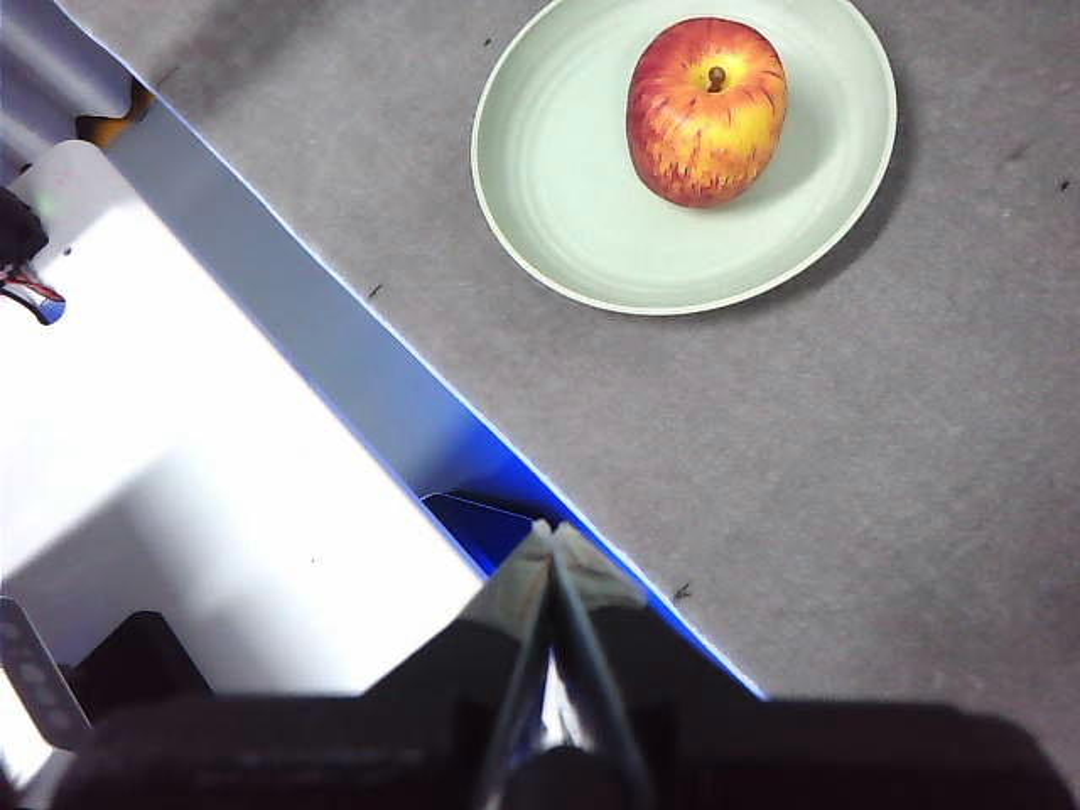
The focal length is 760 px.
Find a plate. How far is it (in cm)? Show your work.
Location: (567, 206)
Edge pixels: (471, 156), (890, 156)
Apparent size = 890 - 471 = 419 px
Actual size ≈ 19.7 cm
Depth = focal length * actual size / apparent size = 760 * 19.7 / 419 = 35.7 cm
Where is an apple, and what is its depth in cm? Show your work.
Location: (706, 105)
Edge pixels: (627, 97), (780, 127)
Apparent size = sqrt((780 - 627)^2 + (127 - 97)^2) = 156 px
Actual size ≈ 6.6 cm
Depth = focal length * actual size / apparent size = 760 * 6.6 / 156 = 32.2 cm
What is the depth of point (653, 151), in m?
0.332
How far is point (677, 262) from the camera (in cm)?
36.8
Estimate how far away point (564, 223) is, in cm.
38.6
